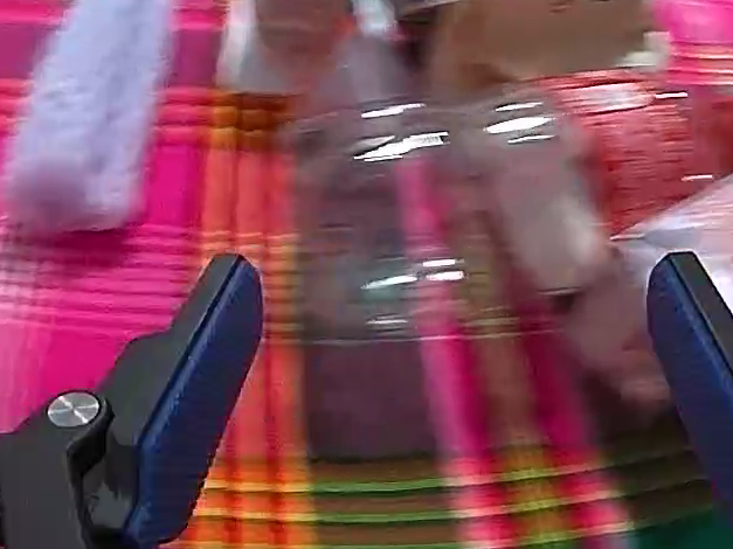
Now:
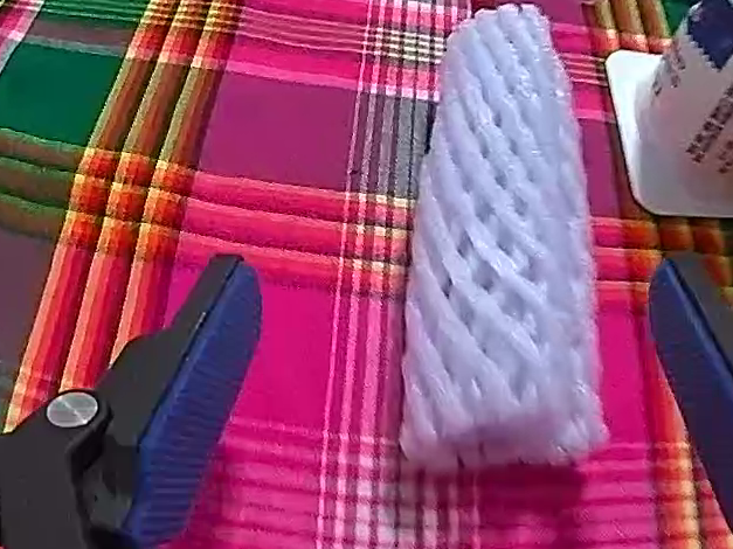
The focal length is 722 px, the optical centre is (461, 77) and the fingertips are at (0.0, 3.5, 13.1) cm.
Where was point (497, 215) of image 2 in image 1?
[73, 62]
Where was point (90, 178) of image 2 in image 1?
out of view
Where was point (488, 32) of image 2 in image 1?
out of view
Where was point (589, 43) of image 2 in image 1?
out of view
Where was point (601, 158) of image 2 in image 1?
[200, 53]
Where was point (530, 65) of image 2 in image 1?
out of view
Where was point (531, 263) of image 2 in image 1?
[82, 84]
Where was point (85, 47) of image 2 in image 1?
out of view
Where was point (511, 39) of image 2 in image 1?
out of view
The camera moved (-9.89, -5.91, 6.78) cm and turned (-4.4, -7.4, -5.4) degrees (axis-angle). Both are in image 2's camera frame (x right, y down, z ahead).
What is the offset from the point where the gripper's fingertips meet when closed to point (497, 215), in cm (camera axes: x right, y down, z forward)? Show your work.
Match in image 1: (73, 62)
Lens distortion: too large to triangulate
Estimated depth ≈ 14.4 cm
Right of the camera = (x − centre x) × depth ÷ focal length = (497 − 461) × 14.4 ÷ 722 = 0.7 cm
Down from the camera = (y − centre y) × depth ÷ focal length = (215 − 77) × 14.4 ÷ 722 = 2.8 cm
From the fingertips = (right, down, depth) − fingertips = (0.7, 2.8, 14.4) − (0.0, 3.5, 13.1) = (0.7, -0.7, 1.3) cm
Between the fingers? maybe
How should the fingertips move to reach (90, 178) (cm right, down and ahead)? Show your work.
Match in image 1: out of view, so can't triangulate
Estimated depth ≈ 16.3 cm
Right of the camera ≈ -9.3 cm
Down from the camera ≈ 2.5 cm
From the fingertips = (right, down, depth) − fingertips = (-9.3, 2.5, 16.3) − (0.0, 3.5, 13.1) = (-9.3, -1.0, 3.2) cm
Between the fingers? no
